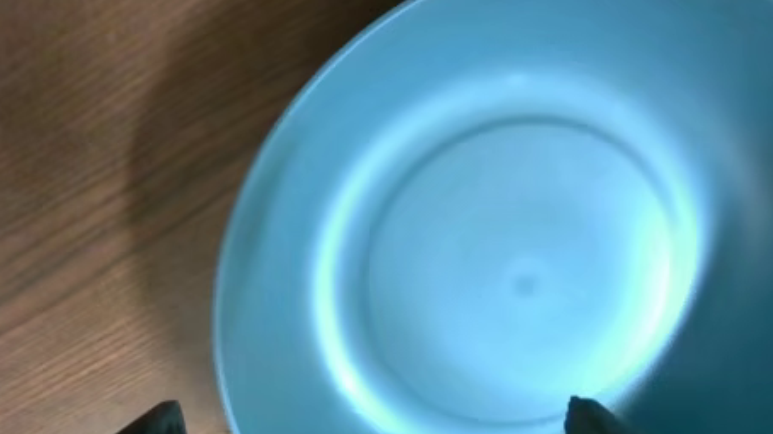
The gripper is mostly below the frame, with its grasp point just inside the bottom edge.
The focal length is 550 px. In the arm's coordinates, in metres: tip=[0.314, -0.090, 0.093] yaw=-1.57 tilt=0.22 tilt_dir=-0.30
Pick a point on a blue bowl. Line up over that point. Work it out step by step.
Blue bowl: pixel (576, 199)
Going straight down, the gripper lands at: (346, 267)
Error right in the image ≈ 0.081 m
Error up in the image ≈ 0.023 m
Image right, in the arm's axes = (cos(yaw), sin(yaw)) = (cos(-1.57), sin(-1.57)) = (0.001, -1.000)
Image up, in the arm's axes = (-sin(yaw), cos(yaw)) = (1.000, 0.001)
Move = error right × image right + error up × image up = 0.081 × (0.001, -1.000) + 0.023 × (1.000, 0.001) = (0.023, -0.081) m
New position = tip + move = (0.314, -0.090) + (0.023, -0.081) = (0.337, -0.171) m
Distance to move = √(0.023² + (-0.081)²) = 0.084 m
Lined up to begin with (within 0.02 m)? 0.084 ≥ 0.02, so no
